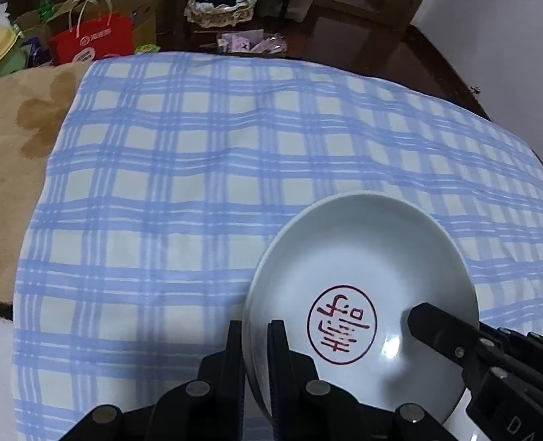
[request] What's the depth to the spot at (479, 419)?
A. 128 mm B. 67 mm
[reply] B.
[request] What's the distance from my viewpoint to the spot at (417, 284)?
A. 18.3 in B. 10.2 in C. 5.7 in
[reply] C.
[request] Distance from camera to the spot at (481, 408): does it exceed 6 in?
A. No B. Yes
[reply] A.
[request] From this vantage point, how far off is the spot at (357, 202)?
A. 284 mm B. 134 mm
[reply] B.
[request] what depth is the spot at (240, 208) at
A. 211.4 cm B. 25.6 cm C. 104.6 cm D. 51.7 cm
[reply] B.
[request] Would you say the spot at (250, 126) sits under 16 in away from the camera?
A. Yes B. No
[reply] A.
